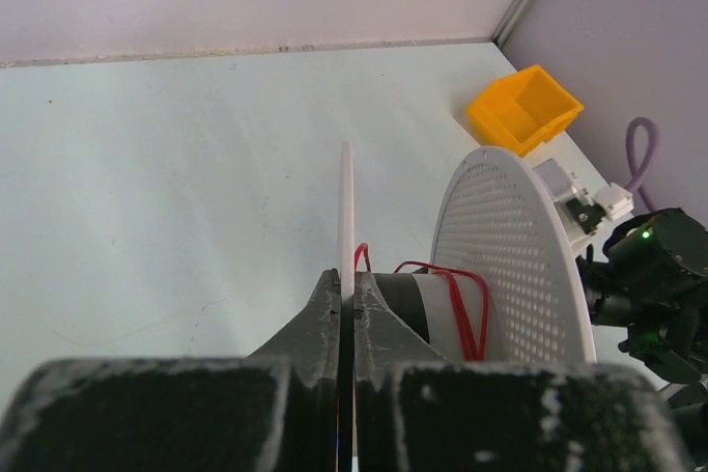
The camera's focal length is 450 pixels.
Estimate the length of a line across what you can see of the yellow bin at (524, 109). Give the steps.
Physical size: about 13.5 cm
Opposite edges: (493, 83), (550, 139)
Size in the image = sqrt((550 - 493)^2 + (139 - 83)^2) = 80 px
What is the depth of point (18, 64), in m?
0.583
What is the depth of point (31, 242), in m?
0.465
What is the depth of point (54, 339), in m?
0.424
